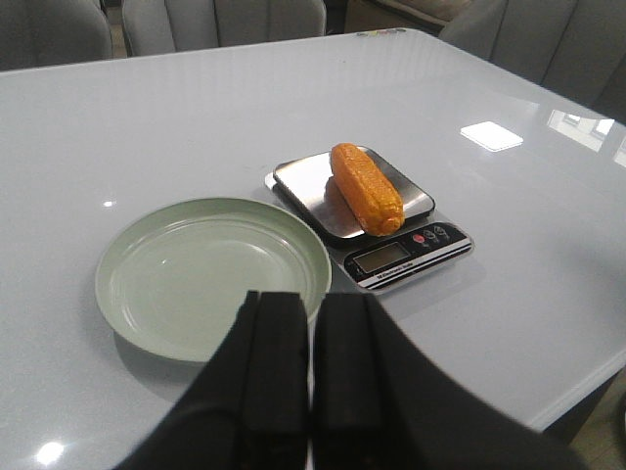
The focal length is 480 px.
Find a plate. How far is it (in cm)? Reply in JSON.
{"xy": [174, 278], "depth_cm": 43.0}
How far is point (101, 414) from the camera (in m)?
0.34
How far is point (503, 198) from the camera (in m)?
0.60
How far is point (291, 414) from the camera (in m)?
0.07
